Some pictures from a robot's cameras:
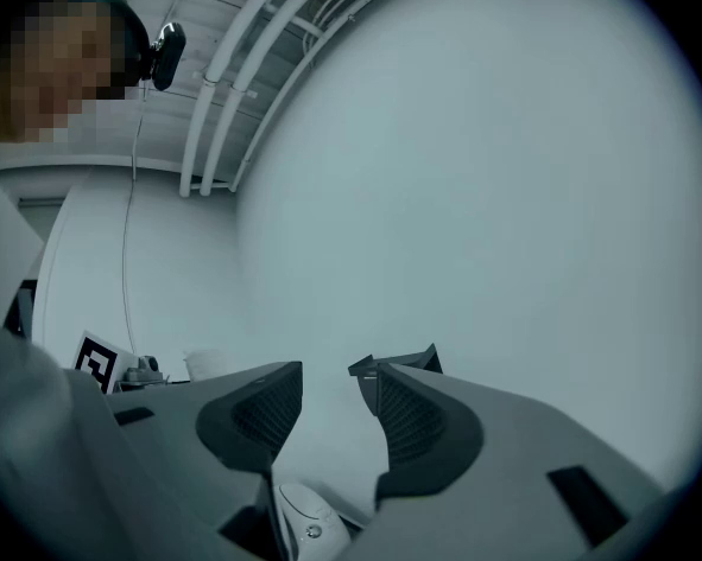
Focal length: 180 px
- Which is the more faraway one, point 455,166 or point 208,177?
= point 208,177
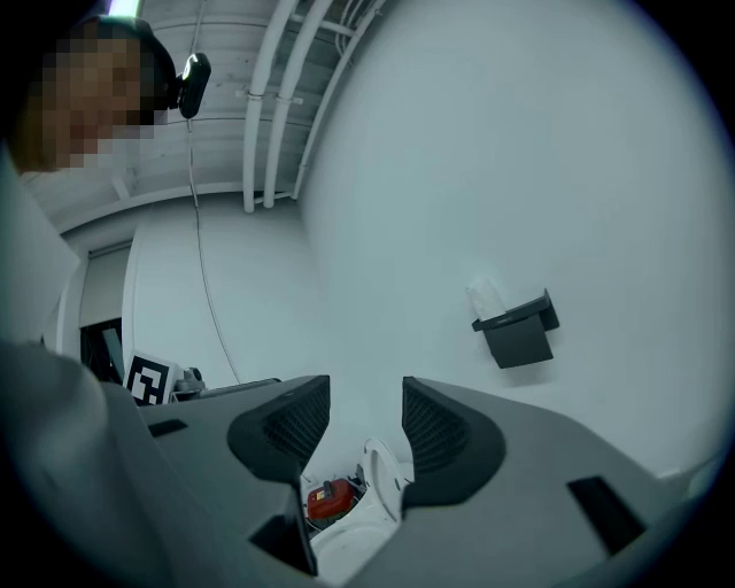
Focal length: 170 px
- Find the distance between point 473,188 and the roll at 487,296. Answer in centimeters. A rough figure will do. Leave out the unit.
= 30
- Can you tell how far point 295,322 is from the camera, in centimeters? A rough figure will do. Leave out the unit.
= 120
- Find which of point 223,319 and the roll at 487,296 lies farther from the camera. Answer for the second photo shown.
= point 223,319
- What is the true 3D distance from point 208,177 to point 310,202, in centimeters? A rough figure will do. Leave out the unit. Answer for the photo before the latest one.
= 120
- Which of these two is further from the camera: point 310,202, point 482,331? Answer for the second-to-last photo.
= point 310,202
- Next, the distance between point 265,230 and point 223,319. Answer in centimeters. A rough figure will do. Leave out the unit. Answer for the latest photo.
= 87
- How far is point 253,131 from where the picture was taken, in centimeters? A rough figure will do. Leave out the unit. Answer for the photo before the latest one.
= 120
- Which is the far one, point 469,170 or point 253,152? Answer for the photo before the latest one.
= point 253,152
